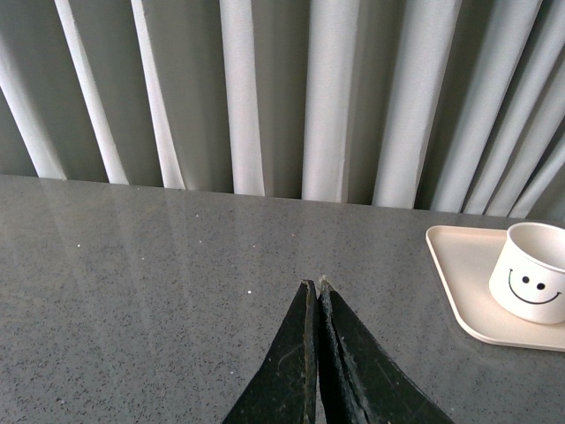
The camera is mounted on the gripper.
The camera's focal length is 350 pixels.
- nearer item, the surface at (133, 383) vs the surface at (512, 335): The surface at (133, 383).
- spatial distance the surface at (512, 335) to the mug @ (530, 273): 7.3 cm.
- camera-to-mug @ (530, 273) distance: 37.6 cm.
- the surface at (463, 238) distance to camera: 55.3 cm.
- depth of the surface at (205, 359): 35.9 cm.
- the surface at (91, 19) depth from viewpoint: 51.7 cm.
